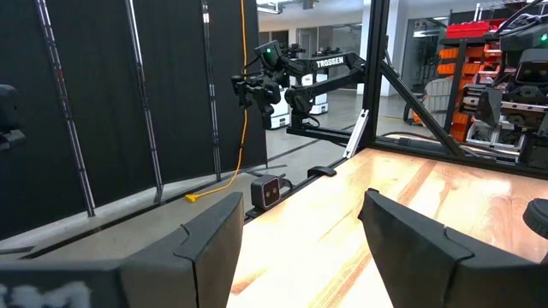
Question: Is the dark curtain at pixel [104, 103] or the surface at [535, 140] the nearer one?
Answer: surface at [535, 140]

